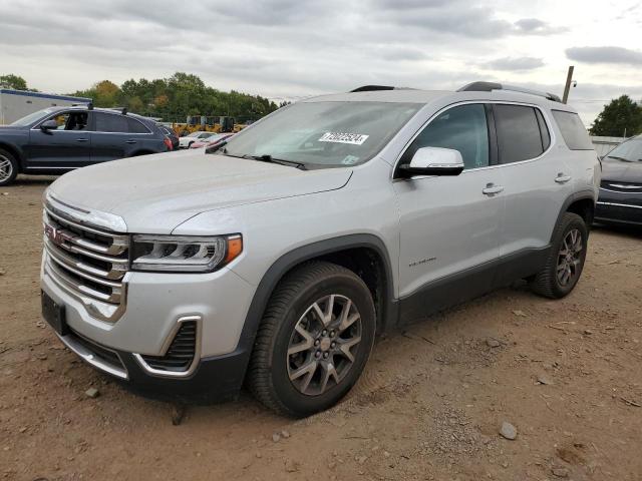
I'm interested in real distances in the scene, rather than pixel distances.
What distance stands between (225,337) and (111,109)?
1046 cm

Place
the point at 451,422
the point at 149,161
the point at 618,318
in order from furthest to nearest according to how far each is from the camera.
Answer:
the point at 618,318 → the point at 149,161 → the point at 451,422

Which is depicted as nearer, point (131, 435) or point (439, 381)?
point (131, 435)

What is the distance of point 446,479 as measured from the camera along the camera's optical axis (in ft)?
7.75

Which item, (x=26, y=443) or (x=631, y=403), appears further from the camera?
(x=631, y=403)

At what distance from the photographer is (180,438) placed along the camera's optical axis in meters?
2.57

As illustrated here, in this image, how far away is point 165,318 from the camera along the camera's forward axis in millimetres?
2201

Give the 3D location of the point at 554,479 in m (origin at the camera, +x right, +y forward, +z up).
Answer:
(1.06, 2.39, -1.09)

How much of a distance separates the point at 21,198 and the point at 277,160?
24.5ft

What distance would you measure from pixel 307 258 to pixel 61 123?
9.92 m

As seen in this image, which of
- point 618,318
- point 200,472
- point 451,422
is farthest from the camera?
point 618,318

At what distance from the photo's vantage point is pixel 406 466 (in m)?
2.43

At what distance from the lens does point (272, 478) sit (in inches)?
91.9

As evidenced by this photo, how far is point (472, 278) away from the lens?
11.8 feet

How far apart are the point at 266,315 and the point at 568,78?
115 feet

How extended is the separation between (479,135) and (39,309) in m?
3.47

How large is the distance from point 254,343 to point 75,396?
1170 mm

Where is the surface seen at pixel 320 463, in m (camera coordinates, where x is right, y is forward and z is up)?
(0.00, 2.43, -1.03)

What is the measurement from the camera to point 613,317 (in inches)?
177

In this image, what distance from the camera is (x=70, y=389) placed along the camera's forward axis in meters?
2.93

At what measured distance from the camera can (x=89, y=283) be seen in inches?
95.2

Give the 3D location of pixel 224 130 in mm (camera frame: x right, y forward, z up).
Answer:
(-8730, 47281, 9906)

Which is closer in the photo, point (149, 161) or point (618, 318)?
point (149, 161)
